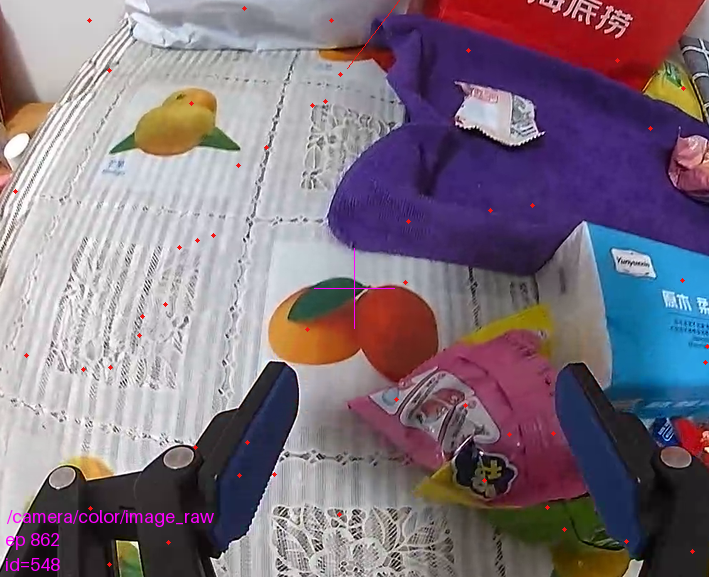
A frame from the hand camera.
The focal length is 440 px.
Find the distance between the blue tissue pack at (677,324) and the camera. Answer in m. 0.166
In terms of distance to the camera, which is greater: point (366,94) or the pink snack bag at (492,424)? point (366,94)
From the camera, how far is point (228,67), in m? 0.287
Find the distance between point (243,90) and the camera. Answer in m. 0.278
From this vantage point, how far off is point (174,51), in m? 0.293
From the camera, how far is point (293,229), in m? 0.230
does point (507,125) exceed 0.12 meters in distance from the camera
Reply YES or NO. YES
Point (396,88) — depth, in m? 0.243
